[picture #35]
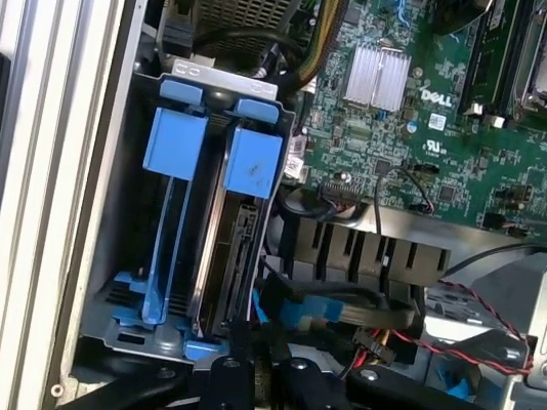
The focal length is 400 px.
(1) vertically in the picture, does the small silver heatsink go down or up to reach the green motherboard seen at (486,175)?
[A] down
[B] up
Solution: [A]
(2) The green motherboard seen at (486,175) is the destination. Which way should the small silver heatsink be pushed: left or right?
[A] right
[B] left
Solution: [A]
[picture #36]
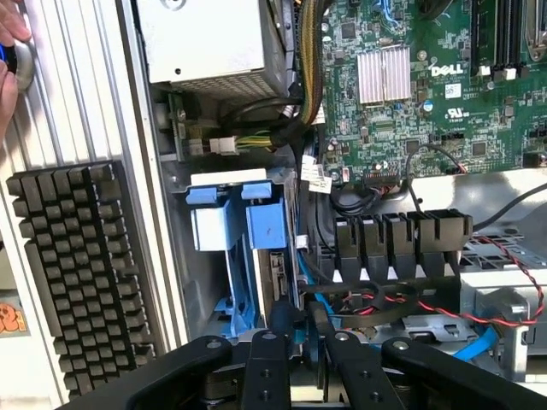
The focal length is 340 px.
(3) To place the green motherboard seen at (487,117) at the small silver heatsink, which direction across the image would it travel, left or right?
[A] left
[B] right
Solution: [A]
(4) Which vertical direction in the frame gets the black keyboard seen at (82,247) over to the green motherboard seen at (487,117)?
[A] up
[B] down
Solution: [A]
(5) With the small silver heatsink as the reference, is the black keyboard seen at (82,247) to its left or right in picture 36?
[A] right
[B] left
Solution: [B]
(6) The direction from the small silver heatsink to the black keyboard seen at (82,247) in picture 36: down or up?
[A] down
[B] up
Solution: [A]
